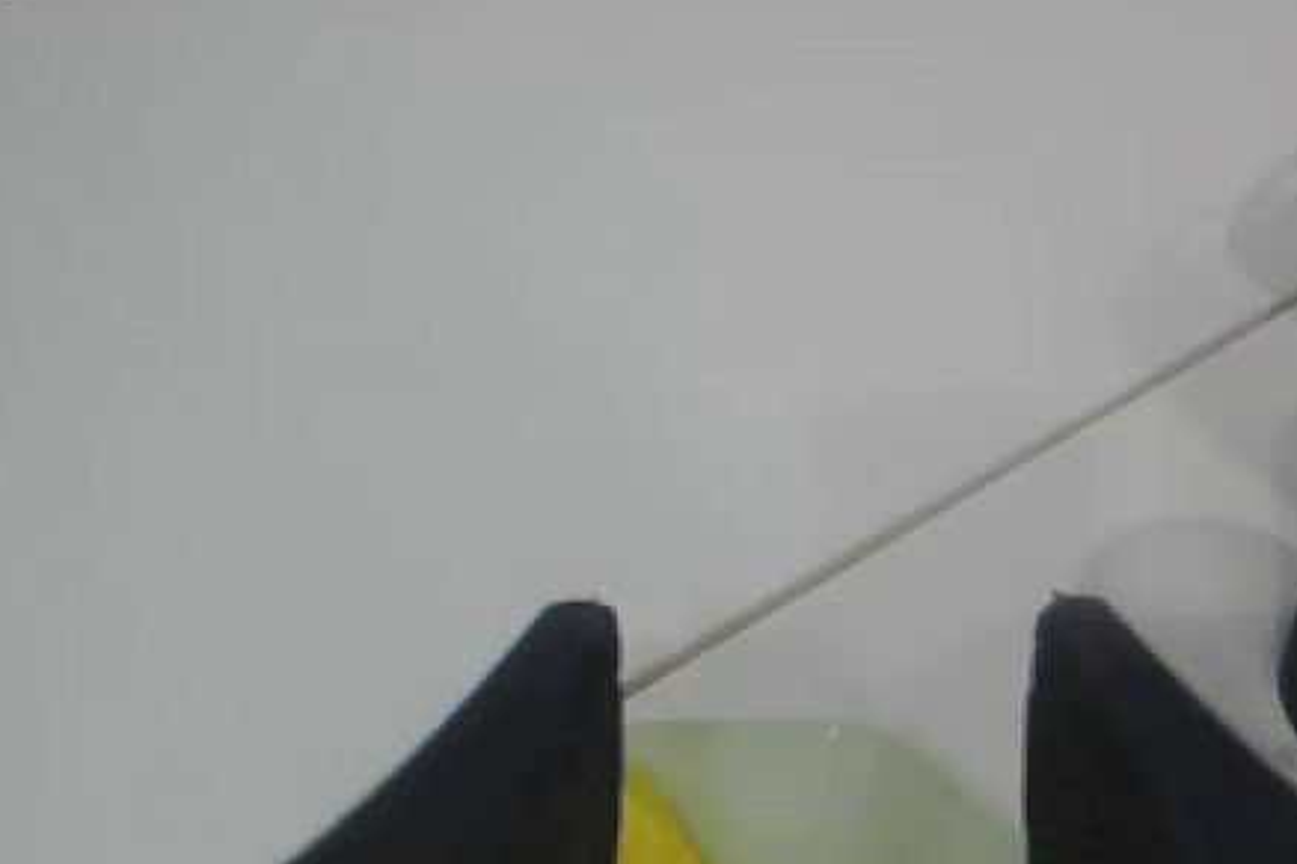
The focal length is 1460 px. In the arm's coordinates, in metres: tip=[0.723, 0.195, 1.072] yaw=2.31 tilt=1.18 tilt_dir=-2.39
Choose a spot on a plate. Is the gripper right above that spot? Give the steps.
Plate: at (915, 841)
Where the gripper would land: below the image
Error right in the image ~ 0.025 m
Error up in the image ~ 0.123 m
Image right, in the arm's axes = (cos(yaw), sin(yaw)) = (cos(2.31), sin(2.31)) = (-0.674, 0.739)
Image up, in the arm's axes = (-sin(yaw), cos(yaw)) = (-0.739, -0.674)
Move = error right * image right + error up * image up = 0.025 * (-0.674, 0.739) + 0.123 * (-0.739, -0.674) = (-0.108, -0.064) m
Goal = tip + move = (0.723, 0.195) + (-0.108, -0.064) = (0.615, 0.131) m
Distance to move = sqrt((-0.108)**2 + (-0.064)**2) = 0.126 m
Lined up (within 0.02 m)? 0.126 >= 0.02, so no
